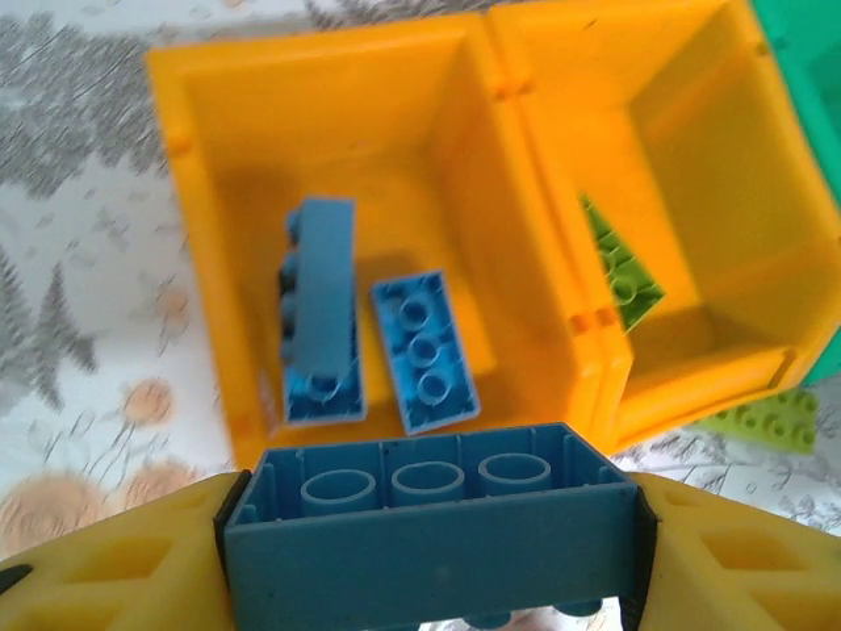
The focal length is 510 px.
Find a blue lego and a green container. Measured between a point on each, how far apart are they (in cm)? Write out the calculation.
Blue lego: at (427, 527), depth: about 7.5 cm
Green container: at (808, 54), depth: about 21.7 cm
Difference in the image plane: about 21.7 cm
Depth difference = 21.7 - 7.5 = 14.2 cm
Straight-line distance = sqrt(difference in the image plane^2 + depth difference^2) = sqrt(21.7^2 + 14.2^2) = 25.9 cm
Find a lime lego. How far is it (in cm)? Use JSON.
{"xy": [620, 270], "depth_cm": 24.1}
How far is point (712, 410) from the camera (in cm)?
22.5
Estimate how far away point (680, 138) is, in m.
0.253
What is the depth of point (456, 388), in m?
0.215
